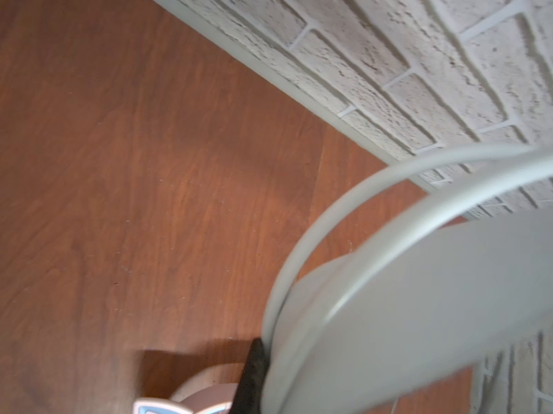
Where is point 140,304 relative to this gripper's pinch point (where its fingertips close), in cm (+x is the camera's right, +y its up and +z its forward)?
(-13.4, -3.8, 13.6)

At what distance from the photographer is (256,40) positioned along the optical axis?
1.027 feet

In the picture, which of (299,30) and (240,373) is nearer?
(240,373)

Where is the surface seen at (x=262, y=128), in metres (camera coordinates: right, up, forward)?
(-0.019, 0.098, 0.314)

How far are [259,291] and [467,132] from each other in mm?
405

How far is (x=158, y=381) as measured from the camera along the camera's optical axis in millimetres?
232

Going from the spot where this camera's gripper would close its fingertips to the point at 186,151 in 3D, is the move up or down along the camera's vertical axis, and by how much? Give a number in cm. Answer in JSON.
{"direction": "up", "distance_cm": 11.1}

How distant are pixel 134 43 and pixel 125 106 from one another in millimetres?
64

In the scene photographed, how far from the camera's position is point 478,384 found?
58.9 centimetres

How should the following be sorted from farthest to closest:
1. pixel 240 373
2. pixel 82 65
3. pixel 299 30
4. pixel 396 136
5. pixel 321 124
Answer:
pixel 396 136 → pixel 321 124 → pixel 299 30 → pixel 82 65 → pixel 240 373

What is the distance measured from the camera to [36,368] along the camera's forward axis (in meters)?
0.19

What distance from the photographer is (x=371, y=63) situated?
1.025 ft

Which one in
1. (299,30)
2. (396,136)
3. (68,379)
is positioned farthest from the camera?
(396,136)

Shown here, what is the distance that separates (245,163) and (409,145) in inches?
13.12

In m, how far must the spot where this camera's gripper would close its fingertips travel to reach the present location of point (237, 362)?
0.22

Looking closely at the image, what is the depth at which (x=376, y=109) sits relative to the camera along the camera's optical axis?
38.2cm

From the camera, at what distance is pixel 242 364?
0.08 metres

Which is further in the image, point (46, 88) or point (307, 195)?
point (307, 195)

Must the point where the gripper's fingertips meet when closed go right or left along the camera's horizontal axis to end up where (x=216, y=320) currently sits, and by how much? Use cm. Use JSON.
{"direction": "left", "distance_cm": 6.7}

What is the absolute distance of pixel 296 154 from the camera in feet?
1.12

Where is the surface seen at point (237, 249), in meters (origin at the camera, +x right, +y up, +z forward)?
(-0.049, -0.049, 0.285)

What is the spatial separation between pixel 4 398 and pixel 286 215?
1.001 feet

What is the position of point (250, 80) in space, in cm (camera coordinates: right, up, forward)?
(-3.5, 15.4, 30.9)

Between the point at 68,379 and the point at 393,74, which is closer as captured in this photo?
the point at 68,379

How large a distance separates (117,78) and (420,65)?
0.35 meters

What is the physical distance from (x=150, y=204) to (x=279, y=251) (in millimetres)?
166

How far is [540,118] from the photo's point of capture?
33.5 cm
